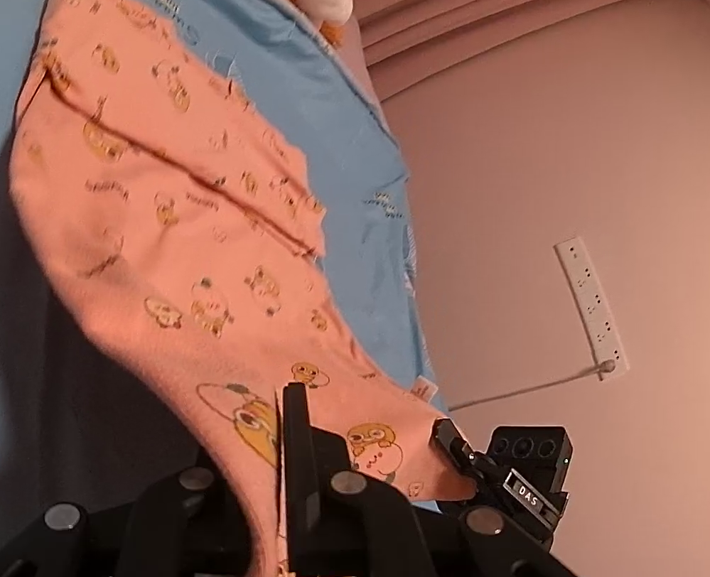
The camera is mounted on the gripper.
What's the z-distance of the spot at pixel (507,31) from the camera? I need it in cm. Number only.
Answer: 146
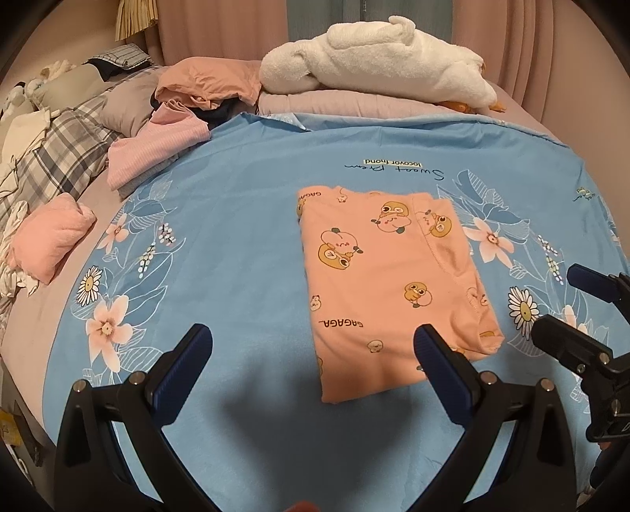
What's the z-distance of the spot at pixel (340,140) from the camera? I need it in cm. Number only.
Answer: 42
